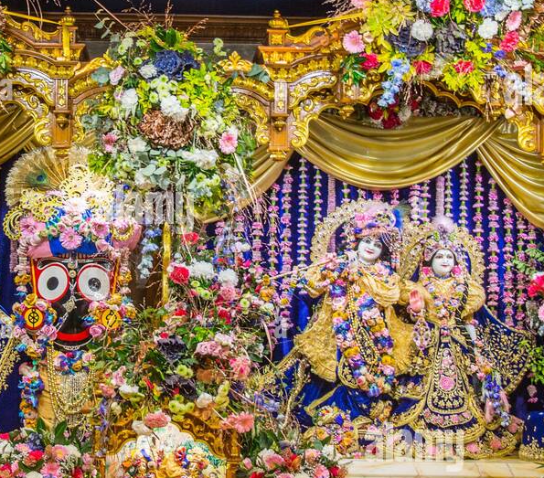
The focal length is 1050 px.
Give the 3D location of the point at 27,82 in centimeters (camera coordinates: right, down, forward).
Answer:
(-148, -95, 628)

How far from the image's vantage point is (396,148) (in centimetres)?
690

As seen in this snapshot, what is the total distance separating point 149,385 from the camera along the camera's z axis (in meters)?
5.76

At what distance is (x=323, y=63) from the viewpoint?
6.50 m

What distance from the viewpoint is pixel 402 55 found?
6.36m

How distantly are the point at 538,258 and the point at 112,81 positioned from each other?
9.74 ft

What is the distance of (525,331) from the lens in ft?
23.1

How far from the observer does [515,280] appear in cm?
707

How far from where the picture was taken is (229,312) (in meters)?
6.08

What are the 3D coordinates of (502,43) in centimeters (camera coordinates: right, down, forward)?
(134, -115, 642)

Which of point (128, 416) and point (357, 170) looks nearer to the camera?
point (128, 416)

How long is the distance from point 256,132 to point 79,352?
1.72 m

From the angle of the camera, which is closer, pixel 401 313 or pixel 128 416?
pixel 128 416

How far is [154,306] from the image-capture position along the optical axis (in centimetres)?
636

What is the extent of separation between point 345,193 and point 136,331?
1817 millimetres

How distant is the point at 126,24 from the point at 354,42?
1458 mm

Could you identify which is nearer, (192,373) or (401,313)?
(192,373)

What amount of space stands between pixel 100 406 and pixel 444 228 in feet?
8.55

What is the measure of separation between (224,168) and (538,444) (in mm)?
2700

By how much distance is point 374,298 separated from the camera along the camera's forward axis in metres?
6.86

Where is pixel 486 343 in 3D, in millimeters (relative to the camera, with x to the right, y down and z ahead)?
(1375, 675, 7003)
